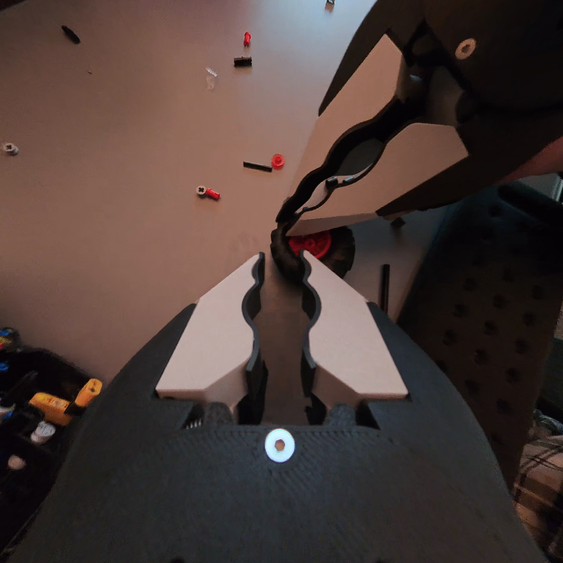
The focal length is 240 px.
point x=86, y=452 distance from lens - 5.2 cm.
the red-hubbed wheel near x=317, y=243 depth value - 16.0 cm.
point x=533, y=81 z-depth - 7.7 cm.
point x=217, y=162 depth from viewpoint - 19.4 cm.
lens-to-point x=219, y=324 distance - 8.4 cm.
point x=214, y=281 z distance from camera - 17.4 cm.
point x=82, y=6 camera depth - 21.5 cm.
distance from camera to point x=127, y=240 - 17.5 cm.
